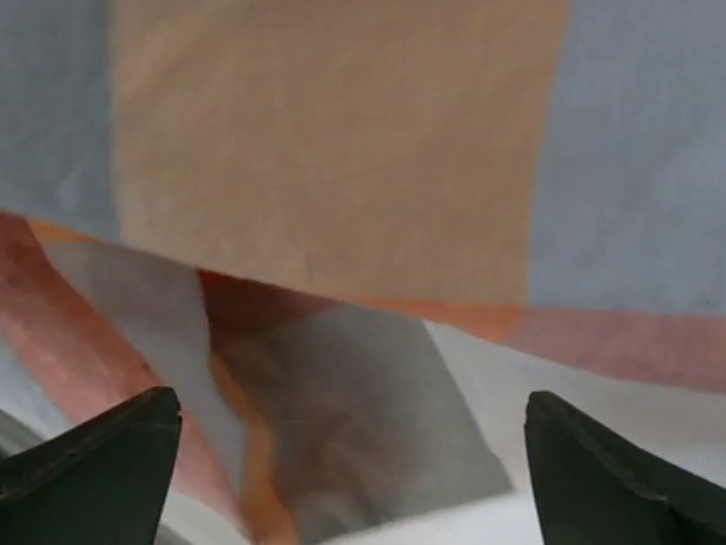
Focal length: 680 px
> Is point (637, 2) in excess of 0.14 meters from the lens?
Yes.
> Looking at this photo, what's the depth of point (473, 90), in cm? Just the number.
19.4
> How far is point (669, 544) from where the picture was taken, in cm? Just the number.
7.2
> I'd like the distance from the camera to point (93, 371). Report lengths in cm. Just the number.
19.0
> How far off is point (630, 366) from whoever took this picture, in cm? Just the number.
20.3
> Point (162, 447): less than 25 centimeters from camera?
Yes.
